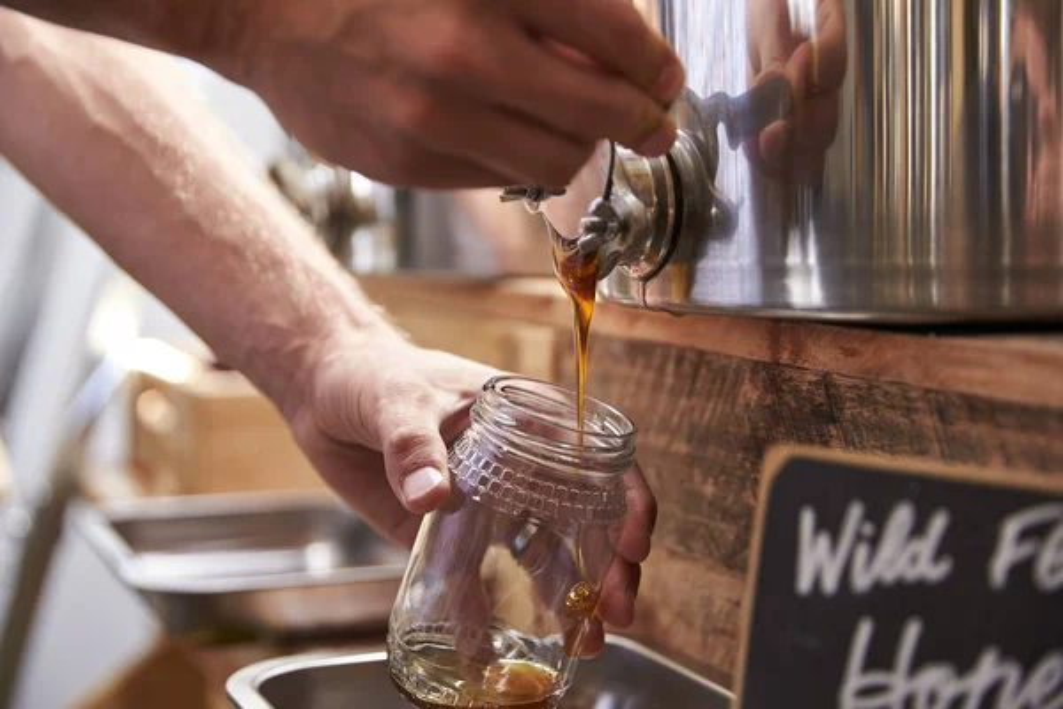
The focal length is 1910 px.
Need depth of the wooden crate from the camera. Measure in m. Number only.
1.70
